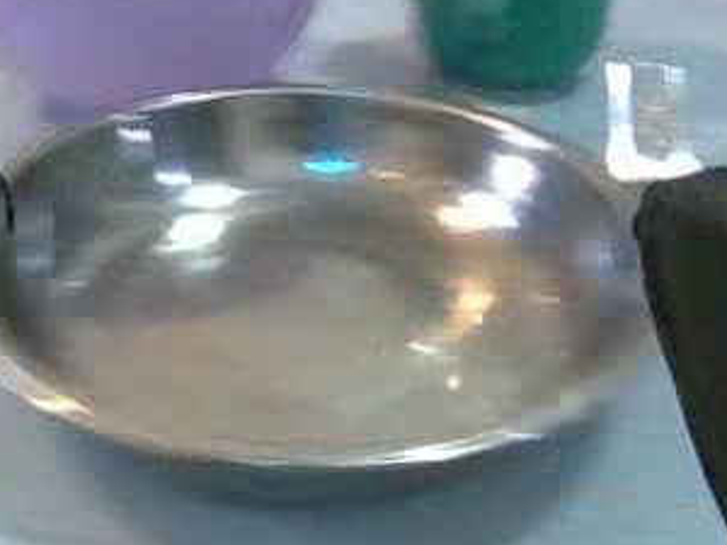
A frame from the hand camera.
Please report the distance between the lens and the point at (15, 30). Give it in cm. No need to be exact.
30
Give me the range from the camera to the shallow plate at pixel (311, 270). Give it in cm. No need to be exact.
26
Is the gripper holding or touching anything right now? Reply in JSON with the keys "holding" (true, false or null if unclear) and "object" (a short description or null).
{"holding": null, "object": null}
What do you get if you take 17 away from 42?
It's 25
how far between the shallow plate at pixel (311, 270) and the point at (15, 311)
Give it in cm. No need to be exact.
8
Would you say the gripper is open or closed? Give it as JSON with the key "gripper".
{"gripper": "open"}
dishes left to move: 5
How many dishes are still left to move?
5 dishes
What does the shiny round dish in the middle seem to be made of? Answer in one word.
Metal
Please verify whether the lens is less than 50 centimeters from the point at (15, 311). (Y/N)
Y
